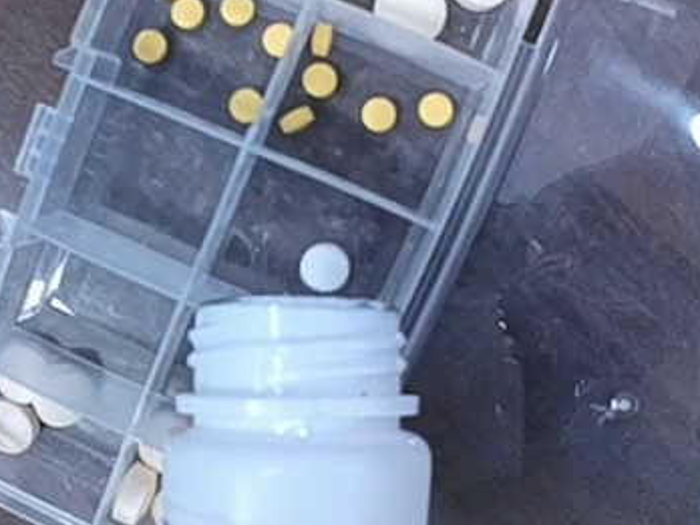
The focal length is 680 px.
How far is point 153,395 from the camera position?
0.377 ft

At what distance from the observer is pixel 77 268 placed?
0.12 metres

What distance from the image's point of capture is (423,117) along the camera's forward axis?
0.377 feet

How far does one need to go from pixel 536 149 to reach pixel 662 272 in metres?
0.04

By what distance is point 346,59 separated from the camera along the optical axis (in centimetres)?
11.2

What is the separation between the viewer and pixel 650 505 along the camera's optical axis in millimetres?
133

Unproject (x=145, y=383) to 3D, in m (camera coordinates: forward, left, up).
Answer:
(0.112, 0.034, -0.021)

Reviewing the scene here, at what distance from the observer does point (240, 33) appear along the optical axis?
11.2 cm

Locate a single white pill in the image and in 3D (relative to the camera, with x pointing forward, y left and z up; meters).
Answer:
(324,268), at (0.117, 0.004, -0.001)

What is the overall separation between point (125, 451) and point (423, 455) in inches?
2.47

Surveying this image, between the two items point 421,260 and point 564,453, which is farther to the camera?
point 564,453

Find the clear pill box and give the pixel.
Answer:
(117,186)

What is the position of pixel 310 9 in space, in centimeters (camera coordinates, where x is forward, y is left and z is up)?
(9.9, 0.6, 3.9)

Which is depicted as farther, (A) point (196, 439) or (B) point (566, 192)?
(B) point (566, 192)

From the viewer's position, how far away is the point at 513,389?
0.13m

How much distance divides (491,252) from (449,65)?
36 mm

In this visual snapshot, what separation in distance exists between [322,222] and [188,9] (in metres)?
0.04

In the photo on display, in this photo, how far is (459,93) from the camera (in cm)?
11.1

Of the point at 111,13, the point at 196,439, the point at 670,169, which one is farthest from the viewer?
the point at 670,169
